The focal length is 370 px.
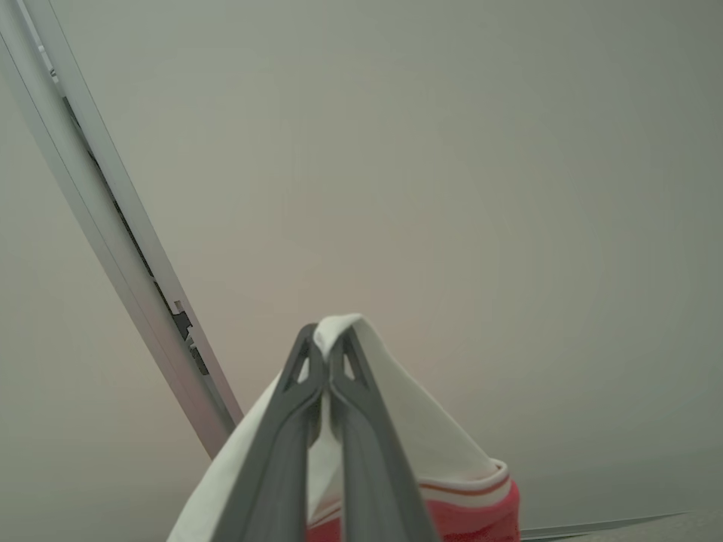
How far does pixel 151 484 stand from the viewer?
0.480 metres

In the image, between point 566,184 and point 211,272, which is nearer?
point 566,184

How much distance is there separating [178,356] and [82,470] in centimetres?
27.9

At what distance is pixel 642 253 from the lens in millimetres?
348

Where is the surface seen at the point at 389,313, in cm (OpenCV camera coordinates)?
(2.9, 4.4, 38.7)

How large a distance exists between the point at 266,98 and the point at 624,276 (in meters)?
0.359

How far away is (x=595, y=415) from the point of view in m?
0.401

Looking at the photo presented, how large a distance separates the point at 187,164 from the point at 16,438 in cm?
50.0

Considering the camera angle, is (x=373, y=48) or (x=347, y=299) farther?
(x=347, y=299)

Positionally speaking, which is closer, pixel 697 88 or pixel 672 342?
pixel 697 88

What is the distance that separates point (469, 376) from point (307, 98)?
31.7 centimetres

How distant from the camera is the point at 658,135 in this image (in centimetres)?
32.1

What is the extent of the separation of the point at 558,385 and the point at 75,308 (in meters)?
0.546

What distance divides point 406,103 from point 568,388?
1.057 feet

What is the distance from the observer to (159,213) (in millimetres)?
376

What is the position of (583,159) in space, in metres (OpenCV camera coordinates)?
(0.181, -0.091, 0.331)

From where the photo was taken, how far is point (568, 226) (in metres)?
0.348

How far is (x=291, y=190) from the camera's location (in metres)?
0.359

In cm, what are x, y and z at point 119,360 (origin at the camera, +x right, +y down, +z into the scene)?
(-29.7, 10.9, 42.2)

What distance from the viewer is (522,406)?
0.405 meters

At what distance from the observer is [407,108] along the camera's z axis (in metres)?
0.332
